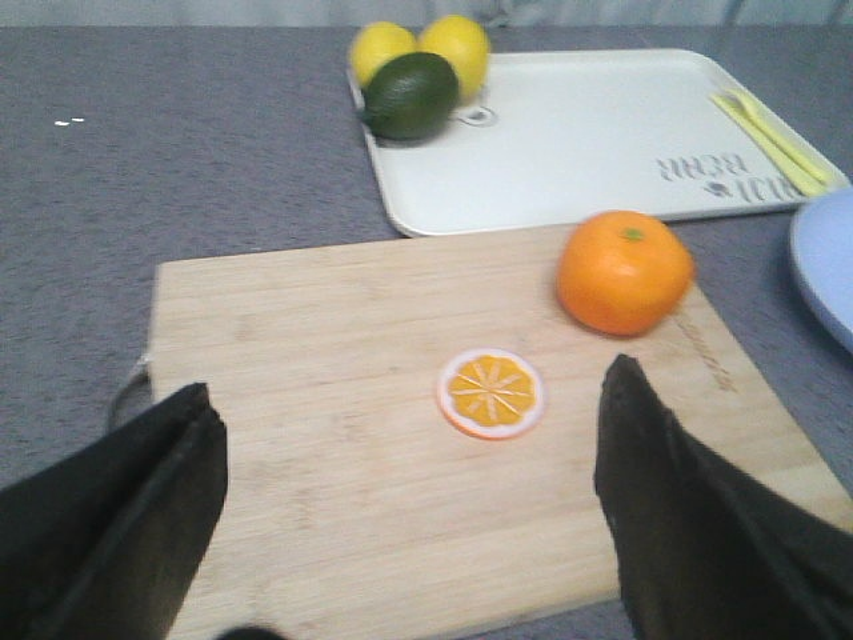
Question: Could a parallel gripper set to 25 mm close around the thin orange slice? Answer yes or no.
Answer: No.

